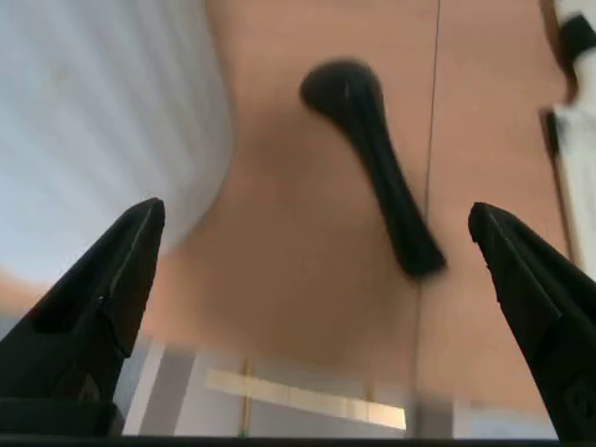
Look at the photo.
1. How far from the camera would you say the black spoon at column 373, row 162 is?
25.2 cm.
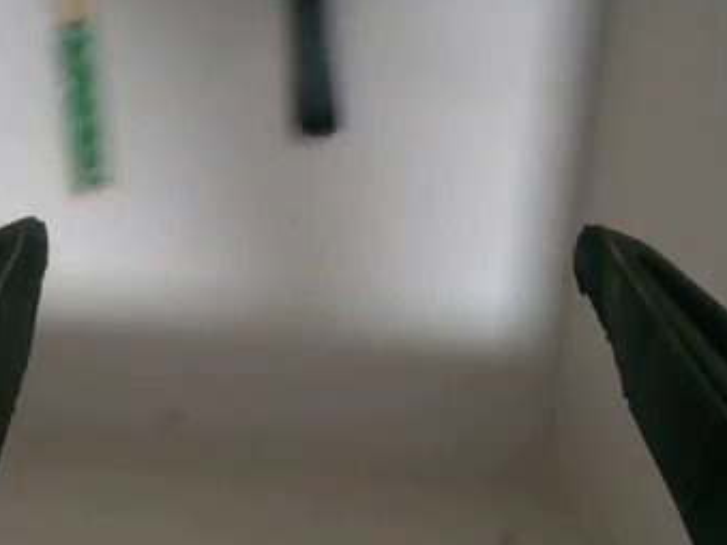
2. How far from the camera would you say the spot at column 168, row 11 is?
30.9 cm.
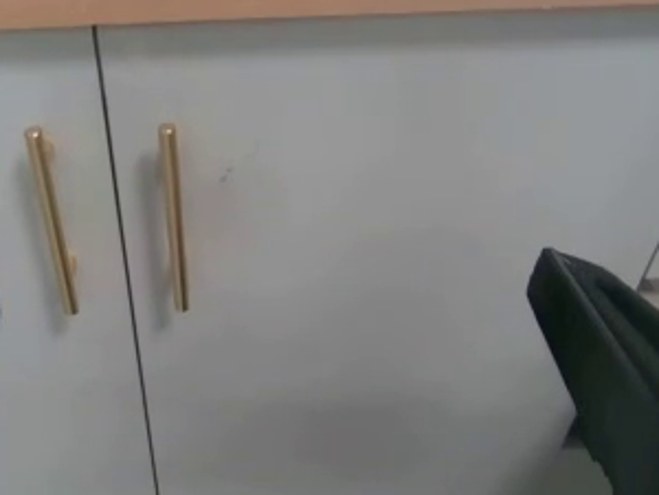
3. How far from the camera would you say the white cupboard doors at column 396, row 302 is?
57.4 cm.
